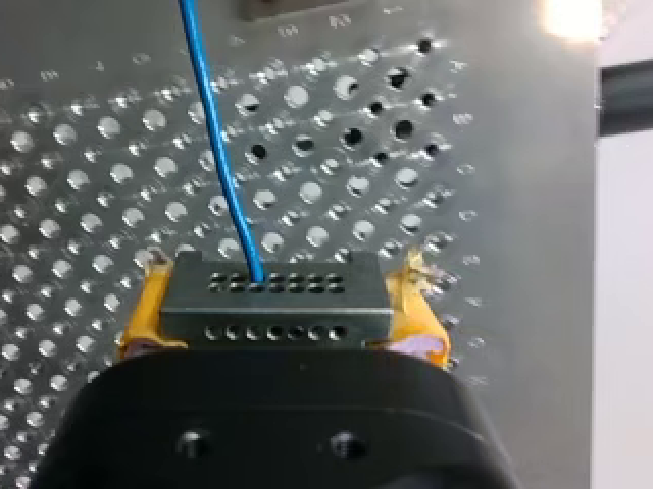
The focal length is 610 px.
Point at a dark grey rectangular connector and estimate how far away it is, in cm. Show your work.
Pixel: (319, 304)
Edges: (164, 300), (388, 300)
Size in the image = 388 - 164 = 224 px
Physical size ≈ 4.2 cm
Depth = focal length * physical size / size in the image = 610 * 4.2 / 224 = 11.4 cm
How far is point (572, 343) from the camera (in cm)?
27.0
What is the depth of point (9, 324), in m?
0.302
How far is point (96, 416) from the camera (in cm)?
7.5
